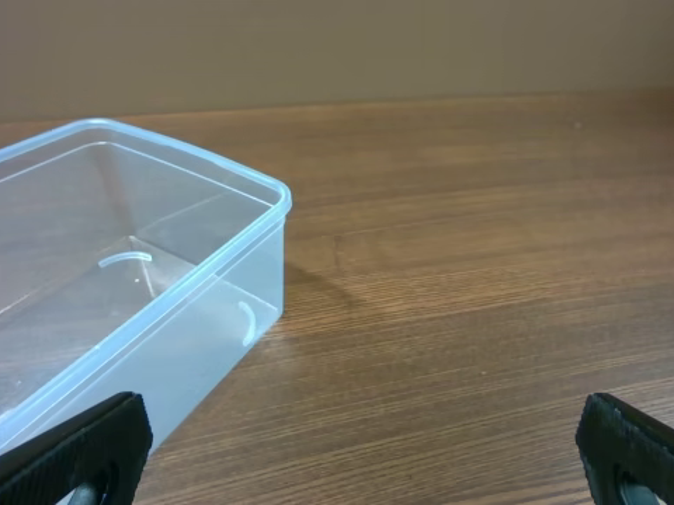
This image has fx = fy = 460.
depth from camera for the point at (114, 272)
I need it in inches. 14.1 in.
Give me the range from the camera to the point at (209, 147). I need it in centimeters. 51.1 cm.
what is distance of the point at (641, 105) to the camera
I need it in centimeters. 62.6 cm.
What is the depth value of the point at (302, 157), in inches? 19.6 in.
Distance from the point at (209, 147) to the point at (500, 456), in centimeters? 41.9 cm.
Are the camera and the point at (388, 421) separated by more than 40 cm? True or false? False.
